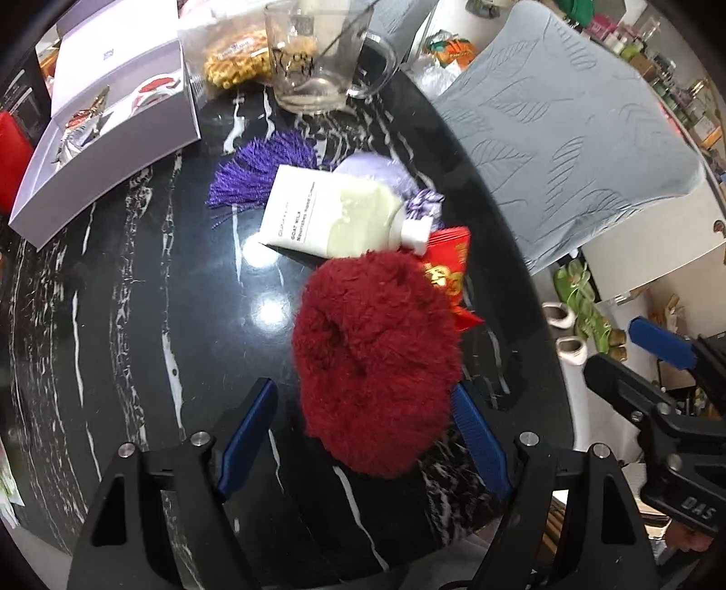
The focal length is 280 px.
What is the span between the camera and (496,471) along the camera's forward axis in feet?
0.21

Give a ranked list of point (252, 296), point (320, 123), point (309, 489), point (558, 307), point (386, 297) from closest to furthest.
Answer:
1. point (386, 297)
2. point (309, 489)
3. point (252, 296)
4. point (320, 123)
5. point (558, 307)

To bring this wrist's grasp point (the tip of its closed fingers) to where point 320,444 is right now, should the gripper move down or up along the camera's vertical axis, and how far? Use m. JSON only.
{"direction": "down", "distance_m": 0.042}

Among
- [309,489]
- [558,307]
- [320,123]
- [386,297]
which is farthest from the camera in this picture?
[558,307]

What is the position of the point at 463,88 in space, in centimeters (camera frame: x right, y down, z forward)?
(19.6, -42.2, 38.9)

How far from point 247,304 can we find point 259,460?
0.301ft

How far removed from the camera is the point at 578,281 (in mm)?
1037

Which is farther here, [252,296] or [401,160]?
[401,160]

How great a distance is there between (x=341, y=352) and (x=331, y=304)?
0.02 m

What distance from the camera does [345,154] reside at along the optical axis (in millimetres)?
199

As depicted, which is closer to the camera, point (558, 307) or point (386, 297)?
point (386, 297)

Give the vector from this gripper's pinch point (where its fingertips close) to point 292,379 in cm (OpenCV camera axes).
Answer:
(-3.8, 0.5, 1.9)

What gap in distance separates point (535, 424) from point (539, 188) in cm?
34.8

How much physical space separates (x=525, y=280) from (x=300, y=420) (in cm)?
19.4

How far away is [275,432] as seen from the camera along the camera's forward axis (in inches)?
5.48

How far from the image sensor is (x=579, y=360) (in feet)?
3.12

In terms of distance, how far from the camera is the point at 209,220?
6.57 inches

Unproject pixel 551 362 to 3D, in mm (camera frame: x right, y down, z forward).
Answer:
(151, 44, 181)

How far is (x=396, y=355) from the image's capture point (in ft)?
0.33

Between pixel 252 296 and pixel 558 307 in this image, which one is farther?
pixel 558 307

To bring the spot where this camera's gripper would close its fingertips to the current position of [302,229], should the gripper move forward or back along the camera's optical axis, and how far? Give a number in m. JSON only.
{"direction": "forward", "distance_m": 0.023}

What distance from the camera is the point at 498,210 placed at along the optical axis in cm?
21.4

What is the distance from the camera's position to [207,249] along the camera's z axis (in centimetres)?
16.1

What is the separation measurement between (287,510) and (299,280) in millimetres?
139

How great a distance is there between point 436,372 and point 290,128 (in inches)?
8.86

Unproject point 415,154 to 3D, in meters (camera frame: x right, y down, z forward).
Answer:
(0.047, -0.133, 0.213)

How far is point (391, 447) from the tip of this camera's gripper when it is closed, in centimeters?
3.9
